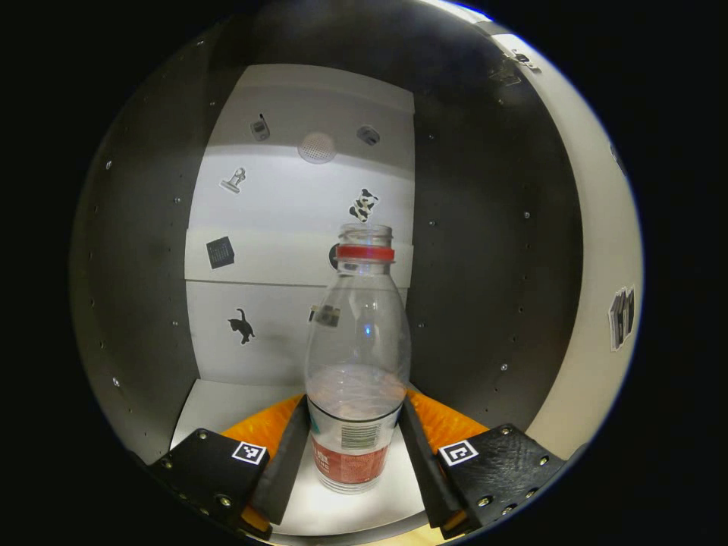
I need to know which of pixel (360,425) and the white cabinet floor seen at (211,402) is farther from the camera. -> the white cabinet floor seen at (211,402)
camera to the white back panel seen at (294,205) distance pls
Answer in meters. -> 0.302 meters
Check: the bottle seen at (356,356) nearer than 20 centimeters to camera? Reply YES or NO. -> YES
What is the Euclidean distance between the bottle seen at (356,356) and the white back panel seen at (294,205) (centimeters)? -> 26.2 centimeters
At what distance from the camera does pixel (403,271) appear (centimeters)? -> 36.3 centimeters
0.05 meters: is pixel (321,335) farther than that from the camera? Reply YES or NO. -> YES
